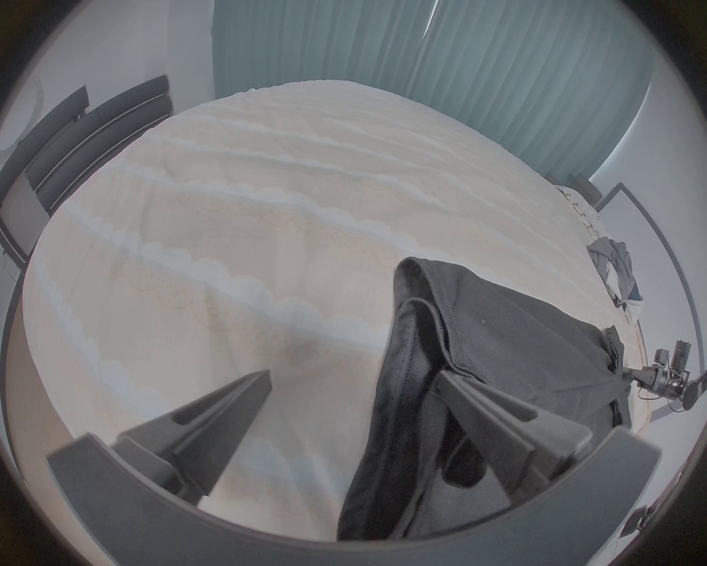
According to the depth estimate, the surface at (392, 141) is 26.0 cm from the camera.
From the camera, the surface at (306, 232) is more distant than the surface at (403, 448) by 5.6 cm.
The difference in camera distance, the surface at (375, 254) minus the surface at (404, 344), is 3.2 cm.
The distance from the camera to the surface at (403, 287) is 12.0 cm.
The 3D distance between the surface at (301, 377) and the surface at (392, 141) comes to 33.6 cm.
